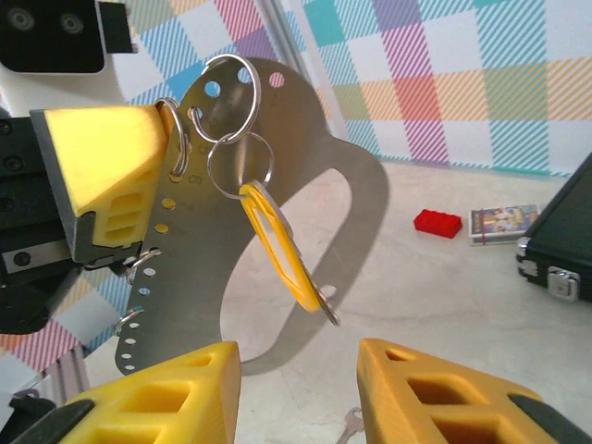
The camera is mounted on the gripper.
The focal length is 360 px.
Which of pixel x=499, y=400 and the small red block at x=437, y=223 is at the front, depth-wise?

It's pixel x=499, y=400.

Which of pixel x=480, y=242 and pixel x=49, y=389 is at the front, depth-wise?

It's pixel x=480, y=242.

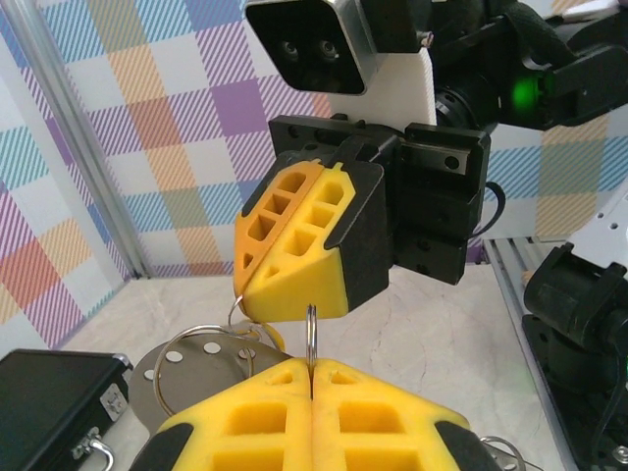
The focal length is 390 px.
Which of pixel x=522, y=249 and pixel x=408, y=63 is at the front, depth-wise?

It's pixel x=408, y=63.

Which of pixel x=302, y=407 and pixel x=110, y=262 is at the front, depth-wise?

It's pixel x=302, y=407.

